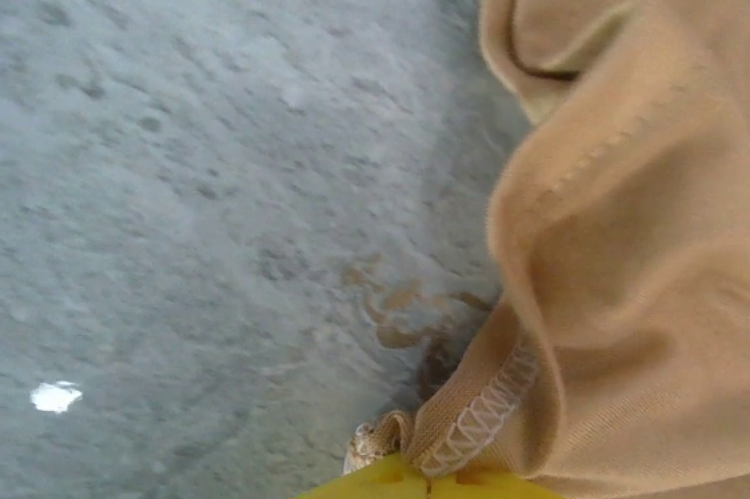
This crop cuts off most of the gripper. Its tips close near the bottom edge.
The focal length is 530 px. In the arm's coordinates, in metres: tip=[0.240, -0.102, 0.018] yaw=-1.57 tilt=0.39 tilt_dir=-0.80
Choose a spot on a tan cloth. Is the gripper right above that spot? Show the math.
Tan cloth: at (649, 371)
Going straight down, the gripper lands at: (419, 466)
Gap right in the image ≈ 0.045 m
Gap up in the image ≈ 0.017 m
Image right, in the arm's axes = (cos(yaw), sin(yaw)) = (cos(-1.57), sin(-1.57)) = (0.001, -1.000)
Image up, in the arm's axes = (-sin(yaw), cos(yaw)) = (1.000, 0.001)
Move = gap right * image right + gap up * image up = 0.045 * (0.001, -1.000) + 0.017 * (1.000, 0.001) = (0.017, -0.045) m
New position = tip + move = (0.240, -0.102) + (0.017, -0.045) = (0.257, -0.147) m
Distance to move = sqrt(0.017^2 + (-0.045)^2) = 0.048 m
Lined up (within 0.02 m)? 0.048 >= 0.02, so no
